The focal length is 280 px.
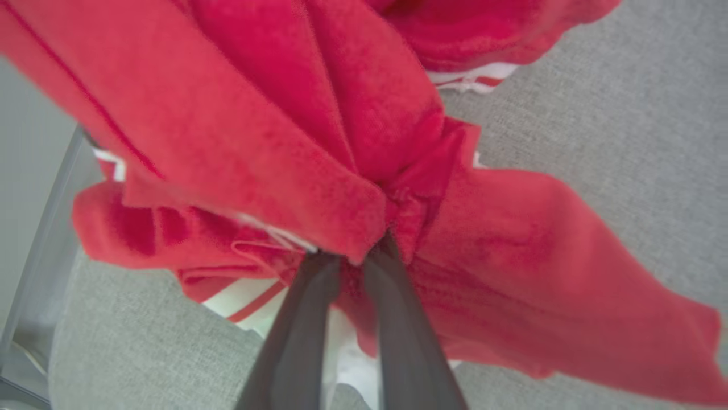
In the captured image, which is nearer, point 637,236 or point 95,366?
point 637,236

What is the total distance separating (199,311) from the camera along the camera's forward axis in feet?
0.42

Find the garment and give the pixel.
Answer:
(284,142)

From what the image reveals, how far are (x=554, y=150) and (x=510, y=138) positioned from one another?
0.02m

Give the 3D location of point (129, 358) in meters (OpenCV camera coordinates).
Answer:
(-0.122, 0.085, 0.138)

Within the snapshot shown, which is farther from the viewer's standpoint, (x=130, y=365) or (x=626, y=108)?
(x=130, y=365)

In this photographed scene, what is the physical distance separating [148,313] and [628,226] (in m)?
0.22

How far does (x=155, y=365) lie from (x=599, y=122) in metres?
0.23

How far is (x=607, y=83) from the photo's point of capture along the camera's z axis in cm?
10.4

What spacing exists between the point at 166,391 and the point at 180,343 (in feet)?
0.10

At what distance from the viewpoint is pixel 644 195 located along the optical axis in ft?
0.34

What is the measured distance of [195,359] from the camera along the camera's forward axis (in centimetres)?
13.0

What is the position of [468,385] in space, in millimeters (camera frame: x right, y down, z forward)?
(44, 80, 115)

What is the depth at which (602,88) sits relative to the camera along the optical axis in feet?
0.34

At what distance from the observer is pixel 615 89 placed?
0.10 m

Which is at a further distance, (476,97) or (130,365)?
(130,365)

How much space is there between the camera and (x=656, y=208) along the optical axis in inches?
4.14

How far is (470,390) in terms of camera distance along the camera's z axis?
11.5cm
